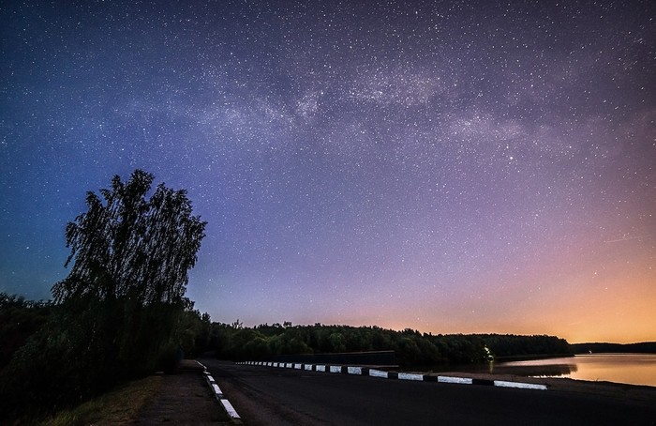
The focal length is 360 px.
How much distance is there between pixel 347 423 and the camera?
20.6ft

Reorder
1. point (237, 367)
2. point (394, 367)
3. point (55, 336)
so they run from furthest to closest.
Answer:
point (237, 367)
point (394, 367)
point (55, 336)

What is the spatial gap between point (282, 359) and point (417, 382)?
114 ft

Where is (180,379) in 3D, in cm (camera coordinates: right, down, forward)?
(-760, 856, 1838)

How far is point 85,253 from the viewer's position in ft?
55.4

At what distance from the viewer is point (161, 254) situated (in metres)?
21.3

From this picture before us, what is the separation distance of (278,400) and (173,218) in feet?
52.9

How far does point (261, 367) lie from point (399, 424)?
33.4 m

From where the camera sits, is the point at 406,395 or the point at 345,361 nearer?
the point at 406,395

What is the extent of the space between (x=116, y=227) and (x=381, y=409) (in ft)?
53.8

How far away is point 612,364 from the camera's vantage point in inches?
2835

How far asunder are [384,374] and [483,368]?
47.1 m

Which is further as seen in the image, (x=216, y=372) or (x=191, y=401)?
(x=216, y=372)

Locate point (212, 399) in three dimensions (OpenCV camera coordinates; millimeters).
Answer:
(-3407, 5475, 10508)

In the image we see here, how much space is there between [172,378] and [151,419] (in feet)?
44.6

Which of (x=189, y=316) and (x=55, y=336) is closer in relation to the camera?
(x=55, y=336)

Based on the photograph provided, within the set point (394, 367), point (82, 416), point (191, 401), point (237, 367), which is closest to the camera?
point (82, 416)

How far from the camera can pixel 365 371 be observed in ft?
62.7

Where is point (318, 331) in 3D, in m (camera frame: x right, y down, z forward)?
(-2.12, 25.57, 77.00)

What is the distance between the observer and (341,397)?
9.73 m

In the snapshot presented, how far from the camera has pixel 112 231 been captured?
18.1m

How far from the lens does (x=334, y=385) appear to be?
13297mm

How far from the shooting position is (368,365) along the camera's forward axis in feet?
83.5
